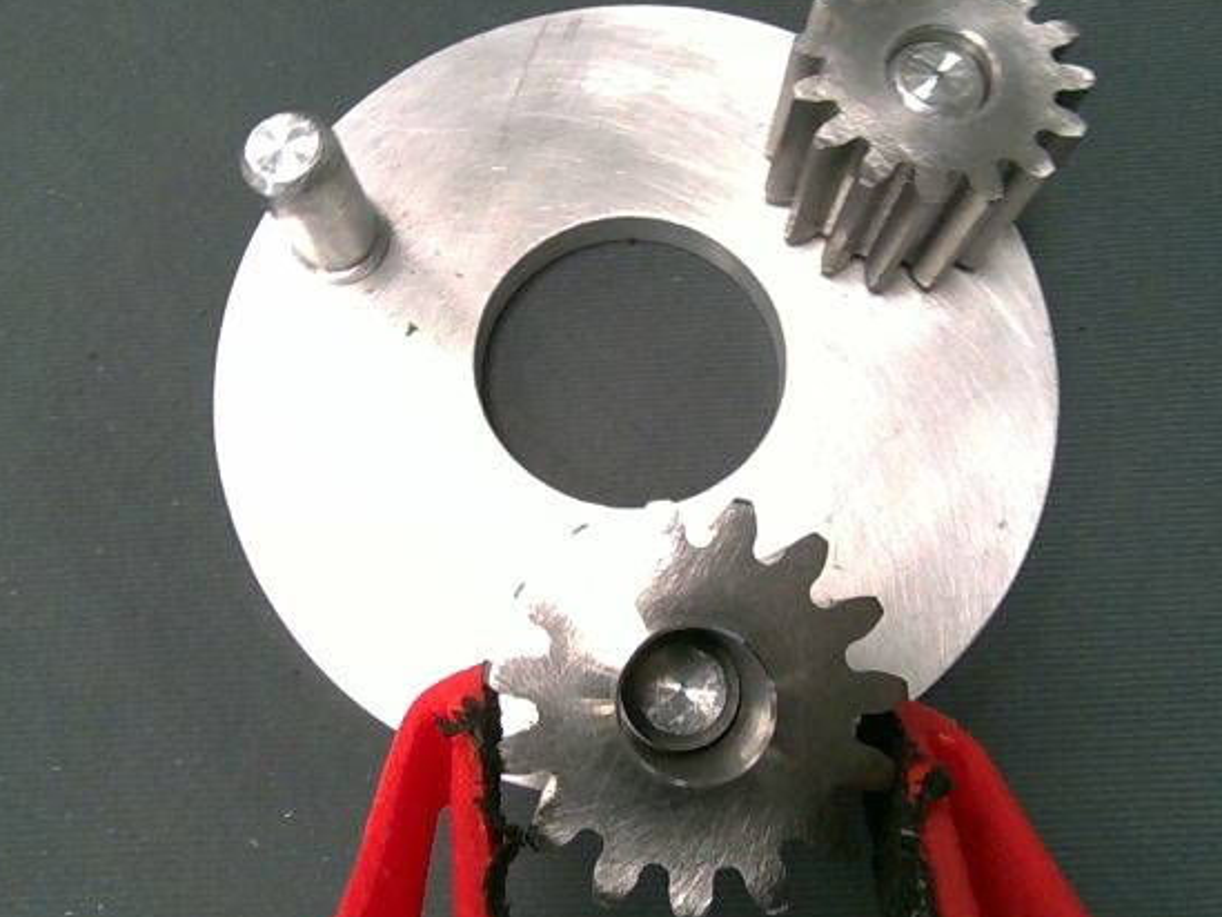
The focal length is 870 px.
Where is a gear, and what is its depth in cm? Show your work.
Location: (920, 130)
Edge pixels: (787, 78), (1052, 170)
Size in the image = √((1052 - 787)² + (170 - 78)²) = 281 px
Real size ≈ 3.7 cm
Depth = focal length · real size / size in the image = 870 · 3.7 / 281 = 11.5 cm
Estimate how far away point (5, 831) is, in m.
0.13
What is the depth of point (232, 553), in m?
0.14
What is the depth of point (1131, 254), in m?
0.15
